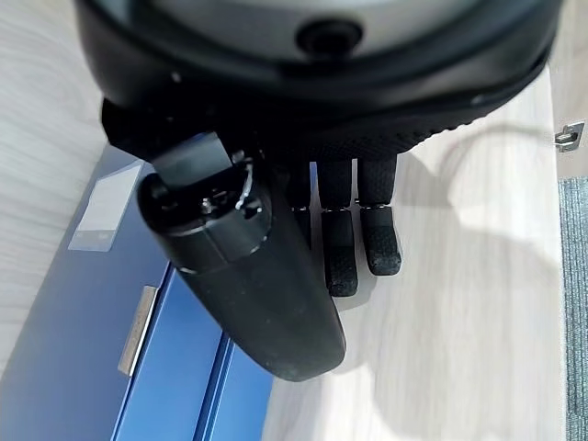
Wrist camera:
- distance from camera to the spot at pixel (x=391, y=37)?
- 1.6 inches
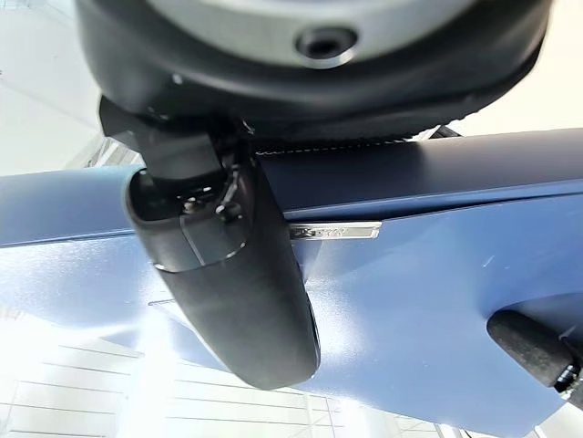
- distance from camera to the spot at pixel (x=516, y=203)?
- 3.5 inches
